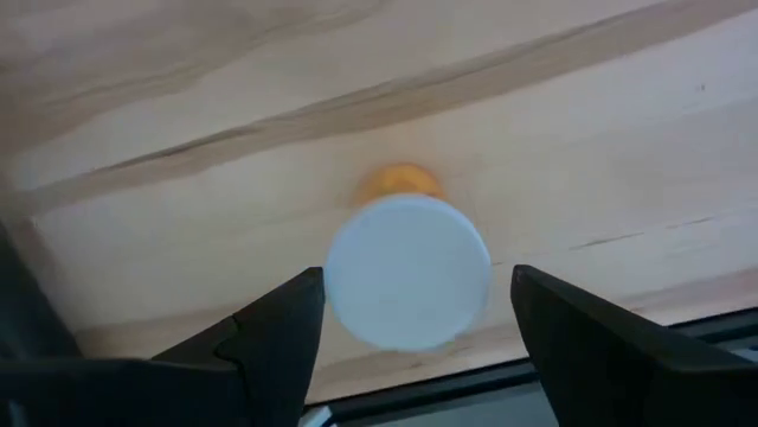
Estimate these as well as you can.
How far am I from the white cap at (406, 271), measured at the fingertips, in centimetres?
1.4 cm
